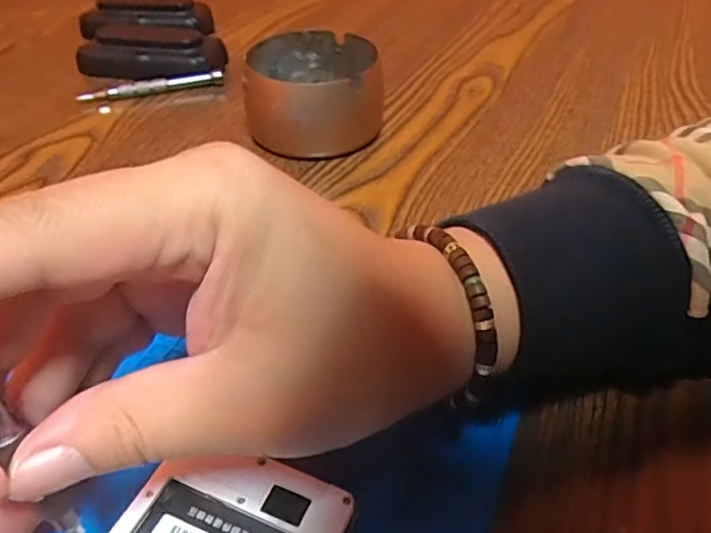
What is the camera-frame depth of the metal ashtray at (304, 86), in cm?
39.5
